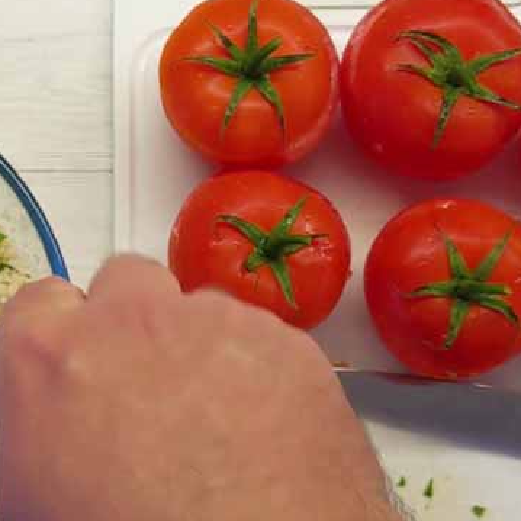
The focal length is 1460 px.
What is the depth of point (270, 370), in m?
0.469
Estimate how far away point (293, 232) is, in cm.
59.1
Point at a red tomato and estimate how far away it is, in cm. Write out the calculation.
Location: (263, 244)
Endpoints: (180, 214), (347, 276)
Size in pixels = √((347 − 180)² + (276 − 214)²) = 178 px
Real size ≈ 7.3 cm
Depth = focal length × real size ÷ size in pixels = 1460 × 7.3 ÷ 178 = 59.9 cm
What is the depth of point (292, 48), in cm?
59.8
